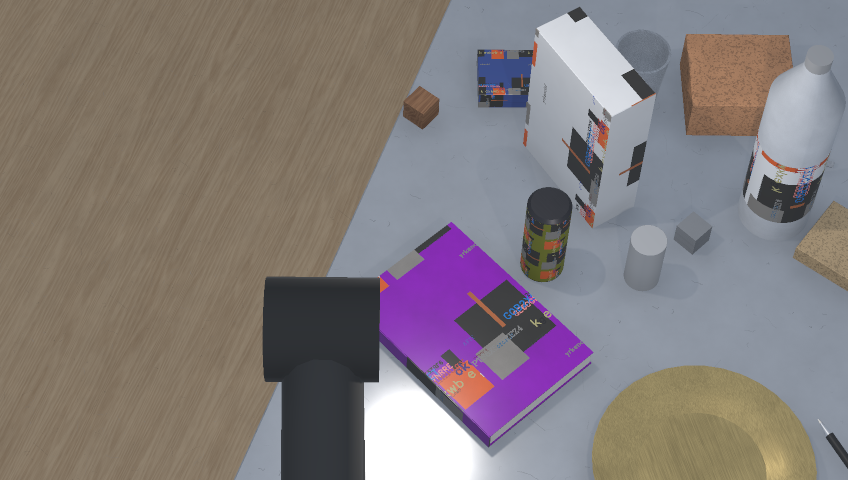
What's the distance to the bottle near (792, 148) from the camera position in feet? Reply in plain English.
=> It's 7.5 feet away.
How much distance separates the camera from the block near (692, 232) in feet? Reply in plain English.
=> The block near (692, 232) sits about 7.9 feet away.
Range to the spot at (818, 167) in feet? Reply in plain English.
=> Roughly 7.6 feet.
